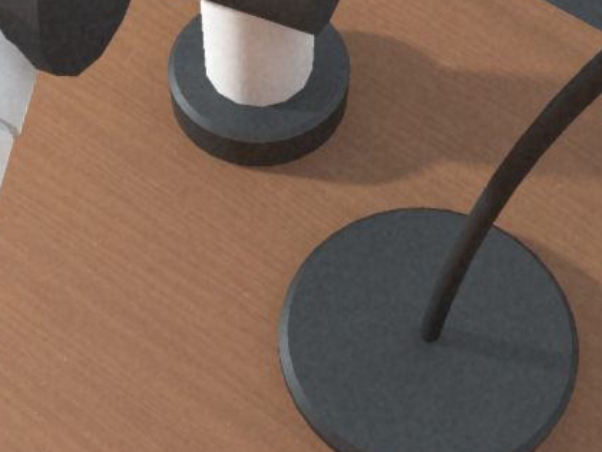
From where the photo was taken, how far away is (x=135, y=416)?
64.0 centimetres

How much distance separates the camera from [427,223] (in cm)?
68.4

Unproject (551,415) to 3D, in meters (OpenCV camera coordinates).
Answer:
(0.135, 0.102, 0.627)

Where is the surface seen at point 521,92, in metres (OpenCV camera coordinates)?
(0.142, -0.086, 0.754)

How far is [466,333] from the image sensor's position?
650mm

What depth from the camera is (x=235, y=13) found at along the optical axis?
2.068 feet

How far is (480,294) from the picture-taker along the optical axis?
2.172 feet

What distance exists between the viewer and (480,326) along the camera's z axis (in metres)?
0.65

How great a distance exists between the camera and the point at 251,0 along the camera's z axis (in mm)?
600

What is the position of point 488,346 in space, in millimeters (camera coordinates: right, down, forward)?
(104, 67, 646)

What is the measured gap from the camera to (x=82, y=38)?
42.1 centimetres

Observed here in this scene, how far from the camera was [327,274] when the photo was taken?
66.6cm

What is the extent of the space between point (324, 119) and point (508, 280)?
14.6 cm
